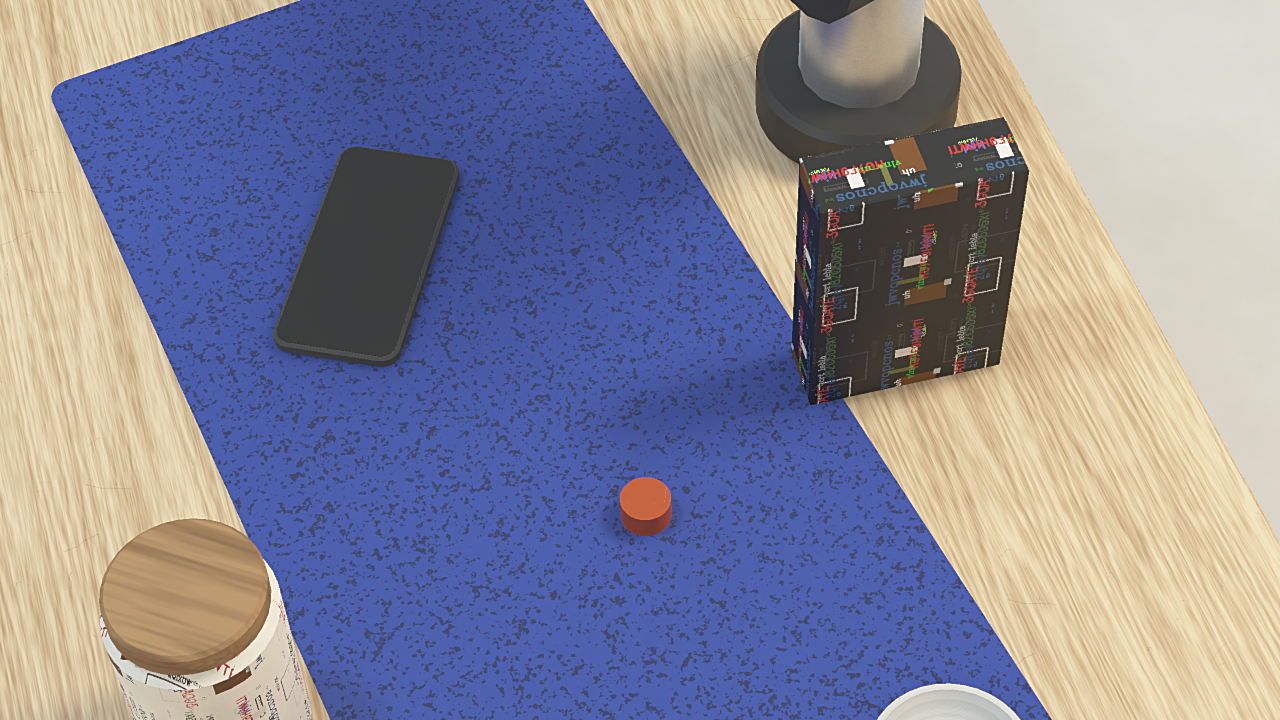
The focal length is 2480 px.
Give an estimate of the distance between the box at (905, 258) and the cap at (645, 506). Answer in m. Return JSON. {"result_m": 0.18}
I wonder if the cap at (645, 506) is further away from the camera than the jar at (199, 627). Return JSON. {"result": true}
The box at (905, 258) — depth in m? Return JSON. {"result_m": 1.20}
Taking depth into account, what's the distance between the jar at (199, 627) and the phone at (367, 257) in m? Return JSON. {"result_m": 0.33}
If I'm looking through this camera, how far away is the phone at (367, 257) in m? Return JSON. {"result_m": 1.34}
Give me the range from the camera to the point at (424, 133). Answer in m. Return JSON. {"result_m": 1.40}
How far back from the lens is the point at (732, 95) in m? Return JSON. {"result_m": 1.42}
